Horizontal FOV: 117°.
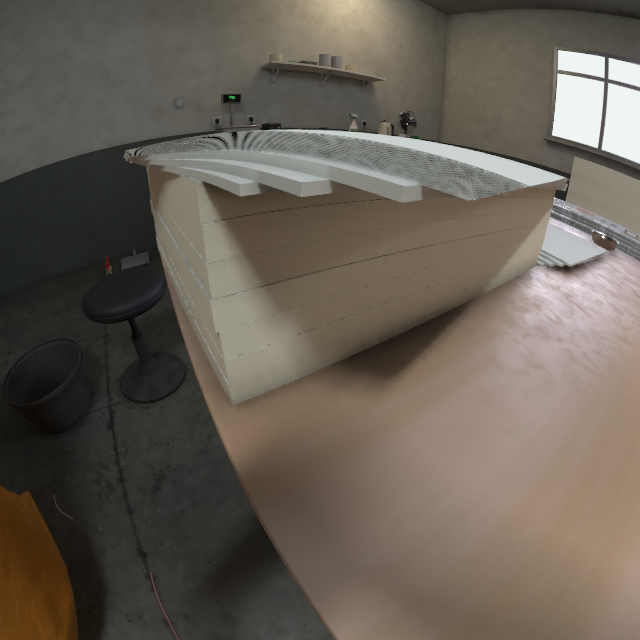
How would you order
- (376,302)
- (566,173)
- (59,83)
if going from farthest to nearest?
1. (566,173)
2. (59,83)
3. (376,302)

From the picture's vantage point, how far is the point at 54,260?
204.9 cm

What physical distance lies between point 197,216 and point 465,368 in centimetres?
23.4

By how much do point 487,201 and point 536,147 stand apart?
3671 mm

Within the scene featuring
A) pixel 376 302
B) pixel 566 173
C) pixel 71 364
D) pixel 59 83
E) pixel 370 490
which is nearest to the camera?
pixel 370 490

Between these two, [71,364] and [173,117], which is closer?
[71,364]

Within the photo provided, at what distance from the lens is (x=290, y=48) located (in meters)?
2.171

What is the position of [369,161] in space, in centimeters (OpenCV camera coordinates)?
(1.4, -4.6, 8.2)

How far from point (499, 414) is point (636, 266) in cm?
96.5

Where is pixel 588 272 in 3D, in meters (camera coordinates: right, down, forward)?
(0.566, -0.100, 0.484)

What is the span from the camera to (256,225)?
0.156 meters

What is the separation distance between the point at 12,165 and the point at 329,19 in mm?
3235

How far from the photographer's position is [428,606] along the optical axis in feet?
0.327

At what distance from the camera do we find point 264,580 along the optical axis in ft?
2.024

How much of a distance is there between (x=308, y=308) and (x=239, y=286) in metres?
0.054

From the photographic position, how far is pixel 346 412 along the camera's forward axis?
210 mm

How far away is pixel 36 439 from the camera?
0.851 m

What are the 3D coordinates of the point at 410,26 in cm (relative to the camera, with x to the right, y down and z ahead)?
(109.8, -356.1, 249.1)

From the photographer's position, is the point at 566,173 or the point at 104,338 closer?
the point at 104,338

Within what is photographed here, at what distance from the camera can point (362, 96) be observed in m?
2.801

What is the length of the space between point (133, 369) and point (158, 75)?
2.367 m

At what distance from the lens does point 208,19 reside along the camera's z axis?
167.3cm

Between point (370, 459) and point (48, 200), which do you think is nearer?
point (370, 459)
